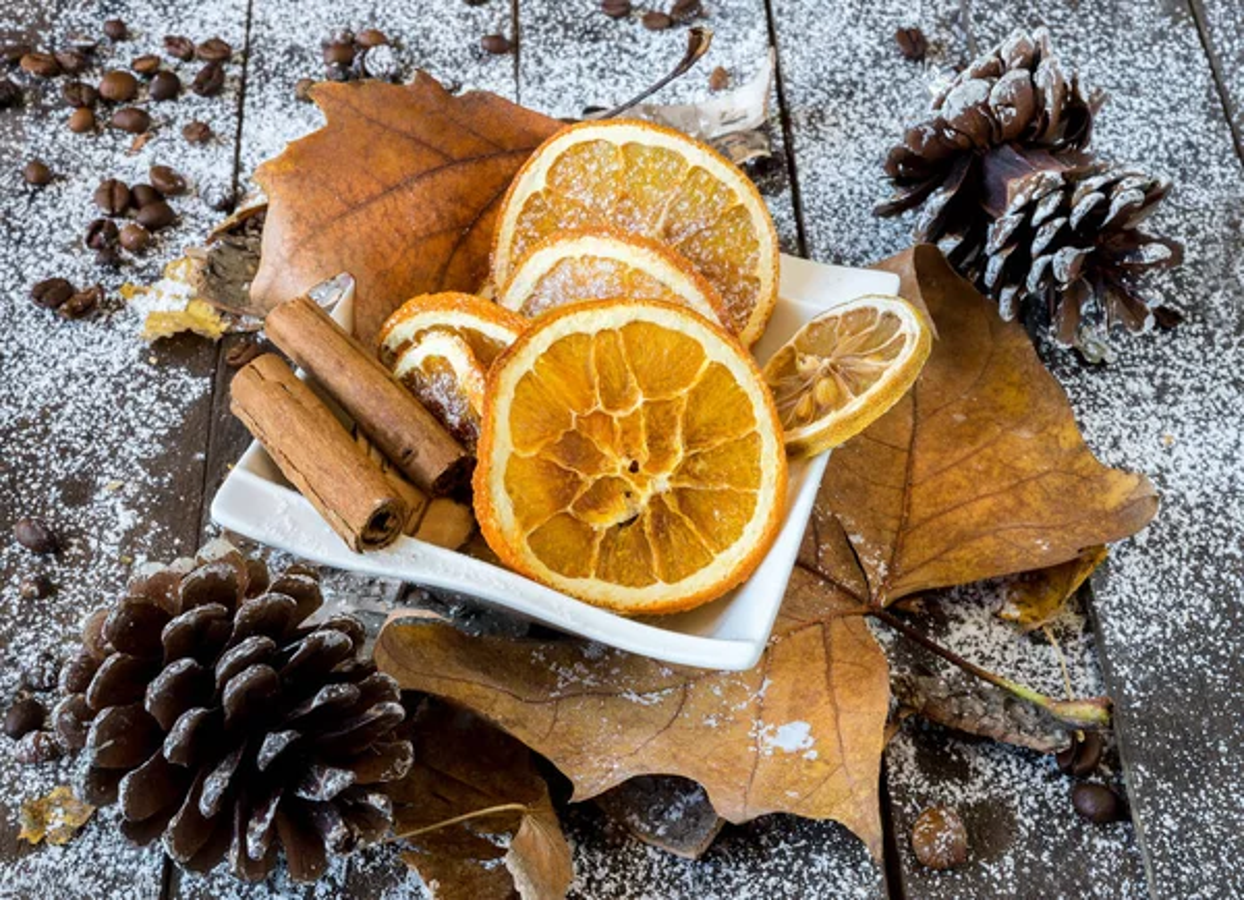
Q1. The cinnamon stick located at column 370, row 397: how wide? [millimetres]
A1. Just about 14 millimetres.

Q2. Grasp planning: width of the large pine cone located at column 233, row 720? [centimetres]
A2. My estimate is 7.0 centimetres.

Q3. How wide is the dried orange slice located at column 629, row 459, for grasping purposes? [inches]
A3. The dried orange slice located at column 629, row 459: about 2.9 inches.

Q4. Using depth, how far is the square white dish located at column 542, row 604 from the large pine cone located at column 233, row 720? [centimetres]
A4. They're about 7.4 centimetres apart.

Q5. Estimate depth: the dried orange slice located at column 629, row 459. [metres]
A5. Roughly 0.477 metres from the viewpoint.

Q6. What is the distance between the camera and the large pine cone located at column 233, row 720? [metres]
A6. The camera is 0.462 metres from the large pine cone located at column 233, row 720.

